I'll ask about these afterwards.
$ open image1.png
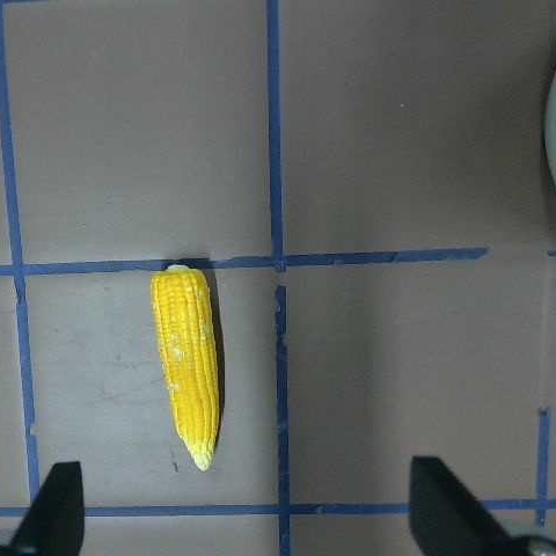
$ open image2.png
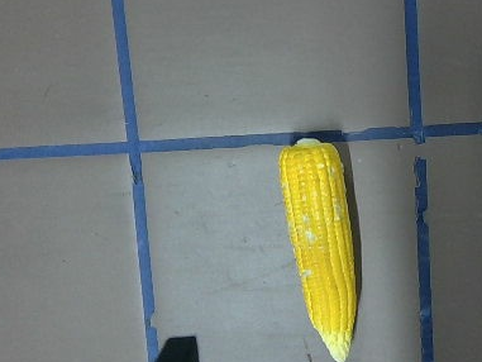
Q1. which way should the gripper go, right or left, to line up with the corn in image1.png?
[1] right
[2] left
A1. [2]

